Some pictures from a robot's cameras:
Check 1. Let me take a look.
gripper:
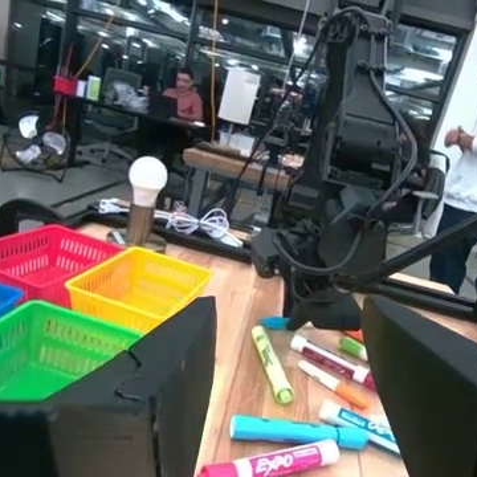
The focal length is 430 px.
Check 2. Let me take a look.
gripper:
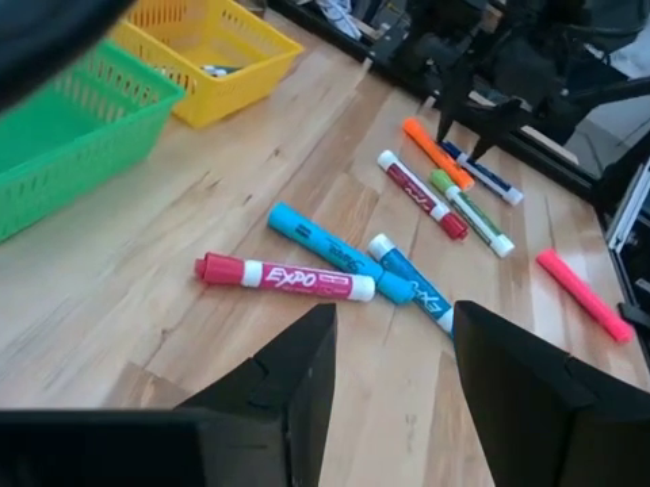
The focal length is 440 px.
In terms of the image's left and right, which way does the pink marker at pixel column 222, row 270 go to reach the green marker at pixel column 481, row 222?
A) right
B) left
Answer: A
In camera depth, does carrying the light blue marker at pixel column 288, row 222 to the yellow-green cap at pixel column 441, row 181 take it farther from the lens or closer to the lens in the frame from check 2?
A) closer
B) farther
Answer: B
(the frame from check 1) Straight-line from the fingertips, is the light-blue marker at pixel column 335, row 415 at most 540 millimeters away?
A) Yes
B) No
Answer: A
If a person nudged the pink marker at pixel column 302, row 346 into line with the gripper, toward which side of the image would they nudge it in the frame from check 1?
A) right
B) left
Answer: B
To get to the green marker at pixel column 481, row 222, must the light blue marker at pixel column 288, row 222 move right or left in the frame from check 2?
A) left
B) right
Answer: B
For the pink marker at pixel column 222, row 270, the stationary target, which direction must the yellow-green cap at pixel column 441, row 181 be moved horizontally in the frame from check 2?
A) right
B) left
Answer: B
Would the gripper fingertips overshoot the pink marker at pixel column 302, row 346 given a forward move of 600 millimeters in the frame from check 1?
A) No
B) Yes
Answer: B
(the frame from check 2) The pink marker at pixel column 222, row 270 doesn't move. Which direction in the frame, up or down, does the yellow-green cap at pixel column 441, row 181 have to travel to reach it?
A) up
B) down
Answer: B
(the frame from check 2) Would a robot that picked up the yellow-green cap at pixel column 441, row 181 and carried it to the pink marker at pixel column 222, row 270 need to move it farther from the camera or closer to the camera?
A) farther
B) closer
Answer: B
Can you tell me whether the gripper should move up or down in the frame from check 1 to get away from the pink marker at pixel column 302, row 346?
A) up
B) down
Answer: A
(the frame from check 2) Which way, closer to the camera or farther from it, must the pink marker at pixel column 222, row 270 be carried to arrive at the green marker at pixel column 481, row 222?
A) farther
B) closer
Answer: A
